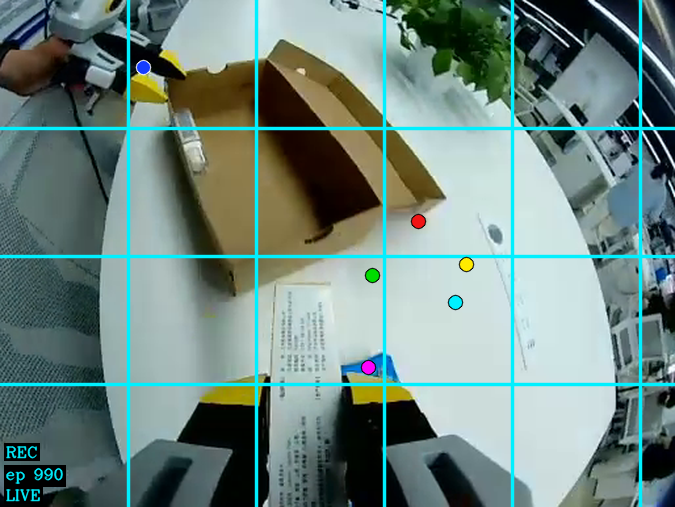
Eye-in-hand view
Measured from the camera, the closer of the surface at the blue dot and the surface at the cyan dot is the surface at the blue dot.
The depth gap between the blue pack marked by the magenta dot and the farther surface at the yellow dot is 142 millimetres.
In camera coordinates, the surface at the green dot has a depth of 333 millimetres.
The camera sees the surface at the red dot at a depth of 394 millimetres.
